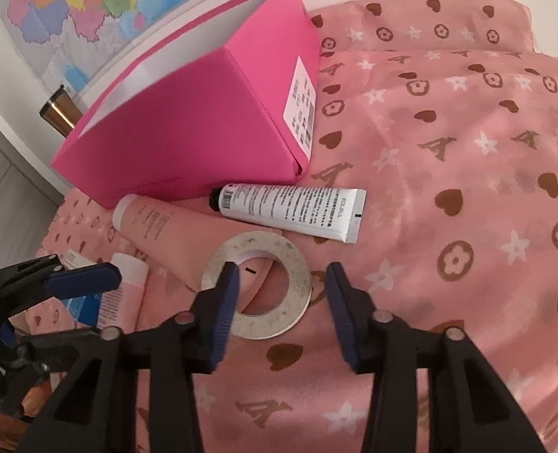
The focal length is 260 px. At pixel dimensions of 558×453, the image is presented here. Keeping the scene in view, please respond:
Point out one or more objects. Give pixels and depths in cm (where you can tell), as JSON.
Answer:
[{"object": "white tape roll", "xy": [266, 324], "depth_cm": 12.0}, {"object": "pink box", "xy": [192, 132], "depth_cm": 13.9}, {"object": "copper cylinder", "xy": [59, 113]}, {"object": "white cap", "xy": [123, 210], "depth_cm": 20.2}]

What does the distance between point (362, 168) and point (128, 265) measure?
7.04 inches

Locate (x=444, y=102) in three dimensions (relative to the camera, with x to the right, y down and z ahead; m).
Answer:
(0.129, -0.093, 0.150)

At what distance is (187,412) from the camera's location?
46 mm

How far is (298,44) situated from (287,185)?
0.410 ft

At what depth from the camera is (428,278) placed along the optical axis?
106 mm

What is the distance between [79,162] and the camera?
0.613 feet

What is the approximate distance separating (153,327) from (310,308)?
116 millimetres

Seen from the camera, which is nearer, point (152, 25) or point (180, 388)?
point (180, 388)

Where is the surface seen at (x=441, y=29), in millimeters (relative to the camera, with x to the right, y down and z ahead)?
(202, -236, 192)

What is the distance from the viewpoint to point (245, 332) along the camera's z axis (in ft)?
0.394

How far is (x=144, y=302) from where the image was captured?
0.176m

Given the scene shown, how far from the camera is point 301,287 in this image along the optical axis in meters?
0.125

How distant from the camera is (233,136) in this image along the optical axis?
13.9cm

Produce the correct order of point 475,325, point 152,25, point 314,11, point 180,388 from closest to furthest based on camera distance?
point 180,388 → point 475,325 → point 314,11 → point 152,25

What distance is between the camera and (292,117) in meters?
0.151

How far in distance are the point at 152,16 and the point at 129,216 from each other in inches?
14.20

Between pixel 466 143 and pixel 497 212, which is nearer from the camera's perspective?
pixel 497 212
